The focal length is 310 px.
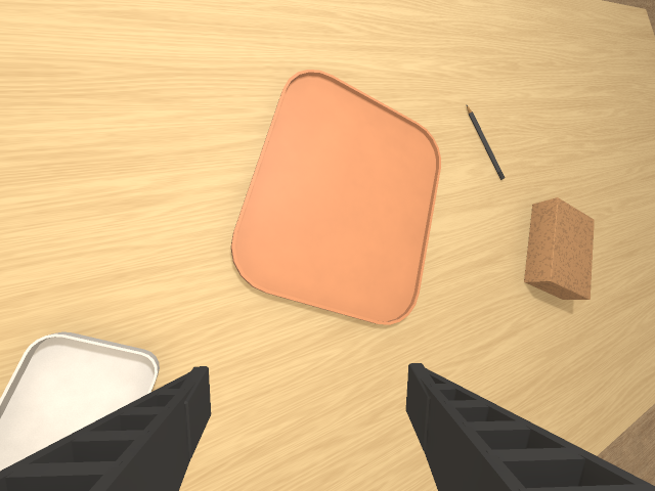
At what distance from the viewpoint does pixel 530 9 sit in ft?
2.160

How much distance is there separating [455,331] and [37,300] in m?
0.491

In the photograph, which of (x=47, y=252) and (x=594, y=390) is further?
(x=594, y=390)

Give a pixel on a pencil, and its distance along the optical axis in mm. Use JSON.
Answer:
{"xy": [485, 143], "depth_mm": 534}

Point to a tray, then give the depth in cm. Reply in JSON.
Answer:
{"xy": [339, 203], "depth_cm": 41.1}

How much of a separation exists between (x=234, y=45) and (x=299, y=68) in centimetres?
8.5

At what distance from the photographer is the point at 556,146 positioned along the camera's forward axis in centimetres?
62.1

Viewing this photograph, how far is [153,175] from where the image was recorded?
0.333 meters

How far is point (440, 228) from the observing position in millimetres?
475

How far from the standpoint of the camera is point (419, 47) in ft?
1.689

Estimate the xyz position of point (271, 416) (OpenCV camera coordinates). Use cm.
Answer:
(-6.2, 18.9, 34.3)

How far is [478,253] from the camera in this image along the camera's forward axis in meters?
0.498

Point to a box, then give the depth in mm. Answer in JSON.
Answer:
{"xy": [560, 250], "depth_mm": 507}

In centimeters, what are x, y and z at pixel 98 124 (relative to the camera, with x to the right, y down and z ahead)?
(-23.6, -12.5, 32.1)

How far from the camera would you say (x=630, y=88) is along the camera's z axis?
77.9 centimetres

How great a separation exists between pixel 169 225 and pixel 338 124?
0.254 m

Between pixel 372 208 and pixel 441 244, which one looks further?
pixel 441 244

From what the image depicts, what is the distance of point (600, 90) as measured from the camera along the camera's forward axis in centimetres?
72.0

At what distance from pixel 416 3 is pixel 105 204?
0.567 m

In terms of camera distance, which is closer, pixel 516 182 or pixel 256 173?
pixel 256 173
